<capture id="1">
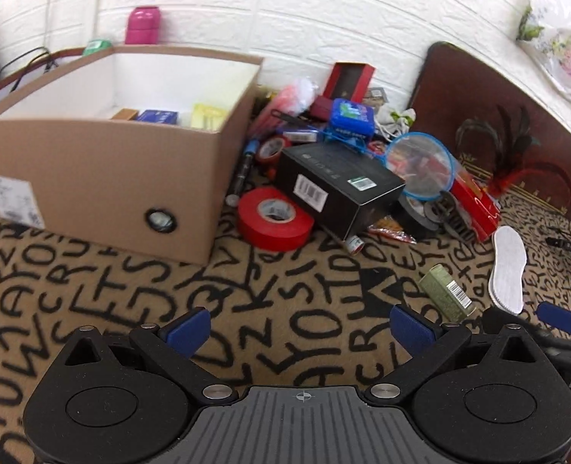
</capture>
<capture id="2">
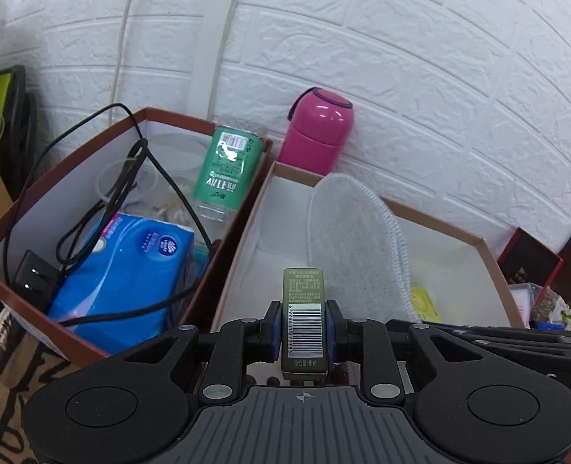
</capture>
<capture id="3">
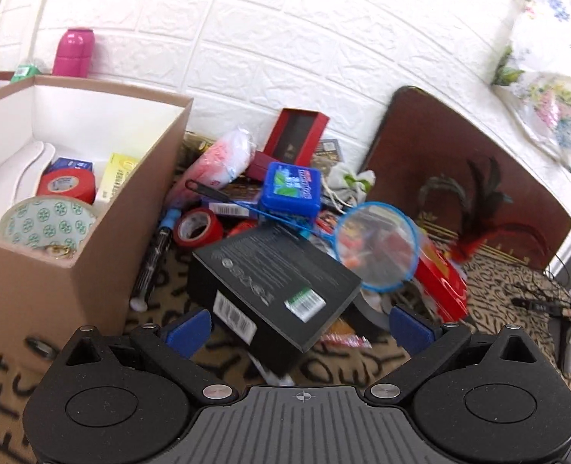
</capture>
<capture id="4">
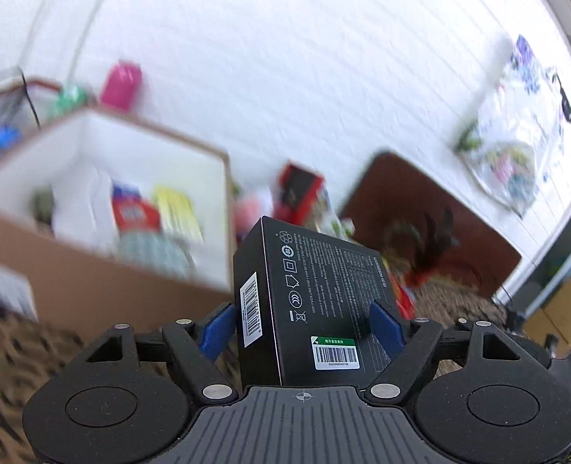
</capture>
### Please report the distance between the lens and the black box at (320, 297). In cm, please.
Around 13.9 centimeters

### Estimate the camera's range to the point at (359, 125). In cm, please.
Around 53.6 centimeters

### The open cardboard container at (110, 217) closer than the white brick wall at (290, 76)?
Yes

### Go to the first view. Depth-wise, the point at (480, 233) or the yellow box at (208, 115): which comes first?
The point at (480, 233)

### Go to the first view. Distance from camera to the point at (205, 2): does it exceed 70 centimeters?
No

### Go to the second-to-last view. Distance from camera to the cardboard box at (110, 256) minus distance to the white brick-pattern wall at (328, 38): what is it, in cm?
Around -22.9 centimeters

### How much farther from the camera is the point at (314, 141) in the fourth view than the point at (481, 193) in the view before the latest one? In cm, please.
17.4 centimeters

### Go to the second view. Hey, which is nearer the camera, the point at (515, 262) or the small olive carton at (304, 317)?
The small olive carton at (304, 317)

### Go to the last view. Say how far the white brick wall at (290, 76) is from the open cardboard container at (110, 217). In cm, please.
Around 37.9 centimeters

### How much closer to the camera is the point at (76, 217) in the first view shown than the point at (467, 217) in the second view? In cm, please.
16.8 centimeters

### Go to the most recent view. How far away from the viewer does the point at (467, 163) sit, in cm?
Around 60.2 centimeters

